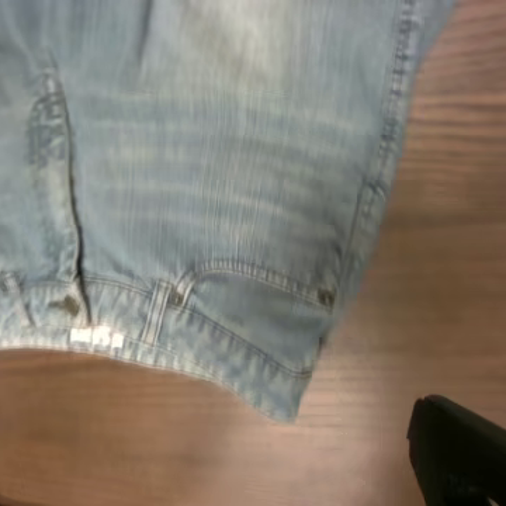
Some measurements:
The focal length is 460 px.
the denim shorts at pixel 120,156 lateral side vs the fingertips	Left.
the denim shorts at pixel 120,156 forward distance from tips along the tool axis	26.6 centimetres.
